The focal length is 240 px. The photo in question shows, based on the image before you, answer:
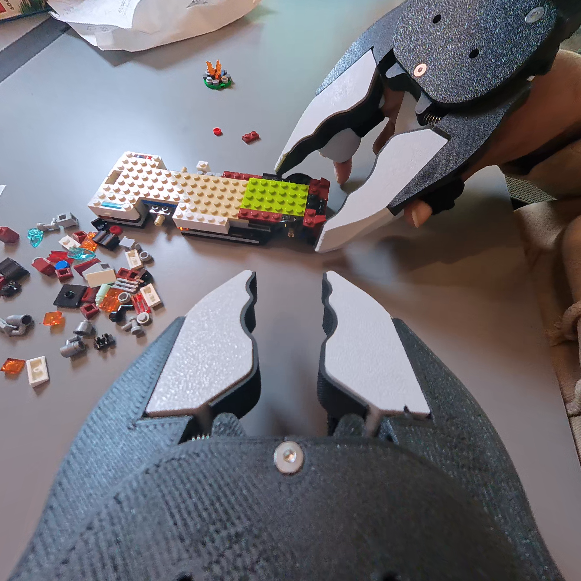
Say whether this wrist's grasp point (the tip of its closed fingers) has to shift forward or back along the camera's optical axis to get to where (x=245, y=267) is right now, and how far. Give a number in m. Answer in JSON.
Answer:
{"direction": "forward", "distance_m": 0.043}

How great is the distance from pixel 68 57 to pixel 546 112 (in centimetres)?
50.2

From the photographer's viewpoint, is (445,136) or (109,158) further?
(109,158)

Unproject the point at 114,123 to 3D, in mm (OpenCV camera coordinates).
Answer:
(-186, -176, 257)

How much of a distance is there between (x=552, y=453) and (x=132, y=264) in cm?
29.2

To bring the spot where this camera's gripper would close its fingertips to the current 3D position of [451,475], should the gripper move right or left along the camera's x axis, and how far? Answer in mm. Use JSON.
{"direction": "right", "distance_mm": 34}

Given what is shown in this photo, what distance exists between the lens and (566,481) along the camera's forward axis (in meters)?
0.133

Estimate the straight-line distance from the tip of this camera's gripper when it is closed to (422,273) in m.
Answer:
0.112

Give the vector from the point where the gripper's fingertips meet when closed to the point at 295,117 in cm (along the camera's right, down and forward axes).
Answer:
(0.6, -18.3, 12.6)

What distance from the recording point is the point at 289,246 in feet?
0.645

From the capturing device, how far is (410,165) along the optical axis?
132 millimetres

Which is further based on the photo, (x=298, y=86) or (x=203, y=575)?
(x=298, y=86)

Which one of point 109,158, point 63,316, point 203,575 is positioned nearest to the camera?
point 203,575

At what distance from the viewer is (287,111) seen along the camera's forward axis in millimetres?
275

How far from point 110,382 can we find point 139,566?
14.3cm

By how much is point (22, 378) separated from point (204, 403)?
166 millimetres

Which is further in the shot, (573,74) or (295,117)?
(295,117)

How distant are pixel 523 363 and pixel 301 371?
0.147 m

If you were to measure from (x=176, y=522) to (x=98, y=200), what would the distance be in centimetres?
21.8

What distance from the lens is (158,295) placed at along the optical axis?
0.560ft

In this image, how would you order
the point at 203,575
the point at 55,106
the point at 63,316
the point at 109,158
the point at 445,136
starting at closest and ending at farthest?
the point at 203,575, the point at 445,136, the point at 63,316, the point at 109,158, the point at 55,106

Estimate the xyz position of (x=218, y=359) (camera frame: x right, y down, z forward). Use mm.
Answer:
(-23, 21, 76)

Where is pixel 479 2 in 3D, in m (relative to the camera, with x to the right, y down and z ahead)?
(0.087, -0.133, 0.112)

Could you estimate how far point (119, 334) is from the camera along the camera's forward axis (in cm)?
16.2

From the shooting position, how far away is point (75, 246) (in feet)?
0.609

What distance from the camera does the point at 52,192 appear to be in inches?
8.39

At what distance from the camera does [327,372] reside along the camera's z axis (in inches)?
2.85
